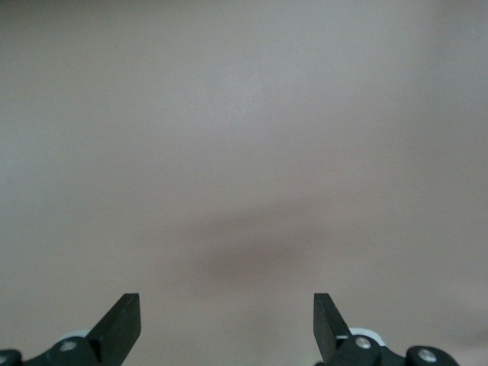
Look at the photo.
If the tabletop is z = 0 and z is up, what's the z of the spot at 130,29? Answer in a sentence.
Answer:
Measured up from the tabletop, the spot at 130,29 is at 0.000 m.
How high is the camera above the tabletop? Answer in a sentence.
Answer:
The camera is 0.596 m above the tabletop.
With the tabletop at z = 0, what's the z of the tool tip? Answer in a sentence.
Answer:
To bring its tips level with the tabletop, the hand must descend 0.443 m.
